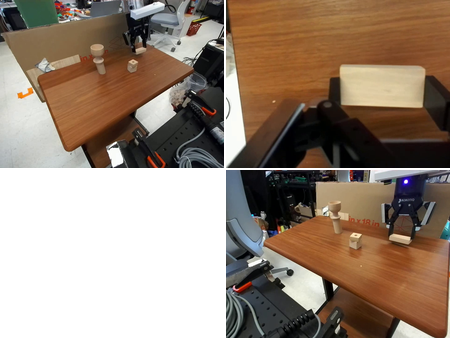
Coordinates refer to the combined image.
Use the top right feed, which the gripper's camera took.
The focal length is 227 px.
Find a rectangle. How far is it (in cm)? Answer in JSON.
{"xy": [383, 86], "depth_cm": 16.9}
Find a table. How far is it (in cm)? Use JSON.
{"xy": [332, 14], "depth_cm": 19.7}
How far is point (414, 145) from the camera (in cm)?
9.3
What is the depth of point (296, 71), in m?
0.203
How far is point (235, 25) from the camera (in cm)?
20.7
